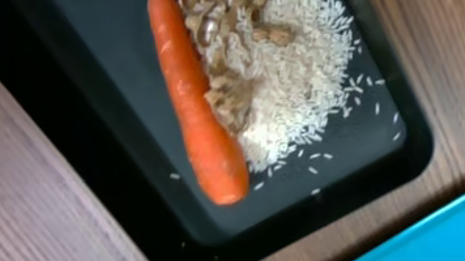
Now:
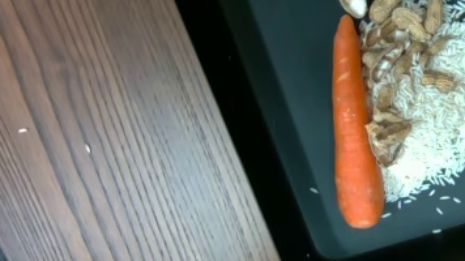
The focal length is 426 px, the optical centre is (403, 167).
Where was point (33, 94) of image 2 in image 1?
out of view
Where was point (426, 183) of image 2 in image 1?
[292, 144]
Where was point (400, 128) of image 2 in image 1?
[241, 91]
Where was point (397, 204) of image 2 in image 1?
[267, 172]
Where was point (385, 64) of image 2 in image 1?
[211, 25]
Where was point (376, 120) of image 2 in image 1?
[215, 87]
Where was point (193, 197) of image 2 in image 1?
[39, 211]
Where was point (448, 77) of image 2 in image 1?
[283, 28]
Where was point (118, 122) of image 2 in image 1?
out of view
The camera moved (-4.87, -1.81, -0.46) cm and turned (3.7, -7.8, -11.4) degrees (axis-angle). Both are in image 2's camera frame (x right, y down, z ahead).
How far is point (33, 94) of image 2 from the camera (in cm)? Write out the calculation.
Match in image 1: out of view, so can't triangulate
Depth by eye ≈ 28.8 cm
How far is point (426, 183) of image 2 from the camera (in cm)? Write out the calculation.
Match in image 1: (292, 144)
Lens distortion: small
Without the rotation = (292, 144) rotated by (-3.7, 7.8, 11.4) degrees = (356, 156)
Shift in x = 356 - 426 = -70 px
Pixels from centre = 356 - 403 = -47 px
Depth = (focal length * move right - pixels from centre * move ahead) / shift = (426 * (-4.87) - (-47) * (-0.46)) / (-70) = (-2074.62 - 21.62) / (-70) = -2096.24 / (-70) = 29.9 cm
